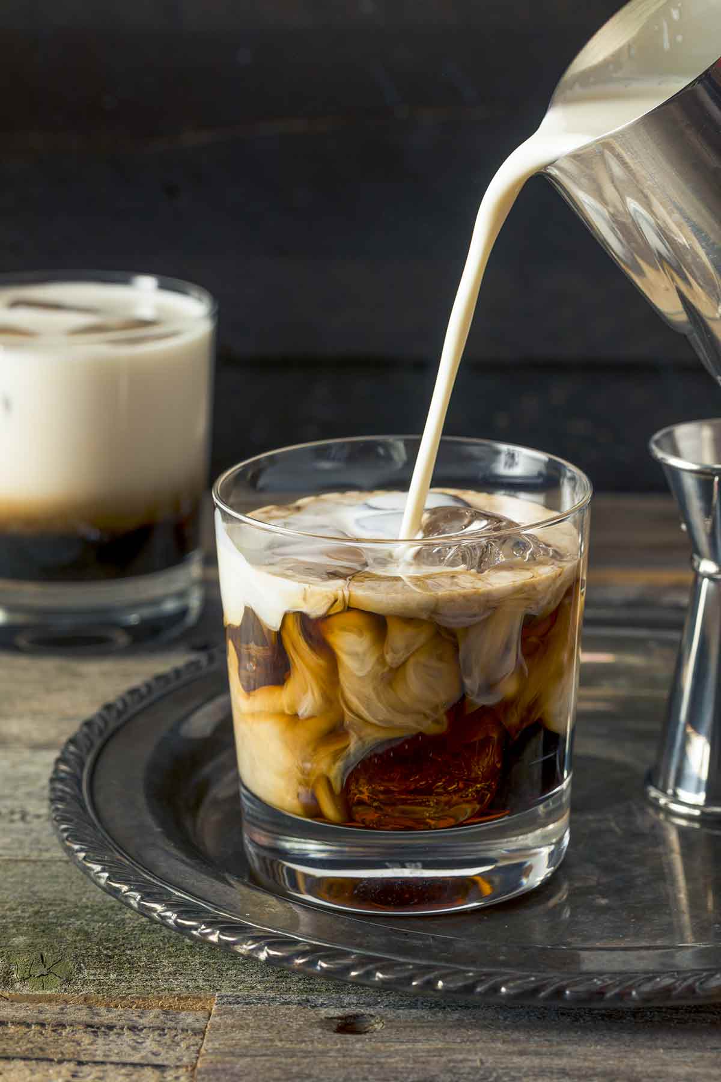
### Tell me the distance between the camera and the ice cube seen at (474,540). [mm] Digits only.
456

### Tell me the distance between the camera and the thick glass base seen at (407,859). [mm] Digits only.
470

### Tell me the distance between the camera and the glass rim seen at (397,541). [mm] Digits only.
449

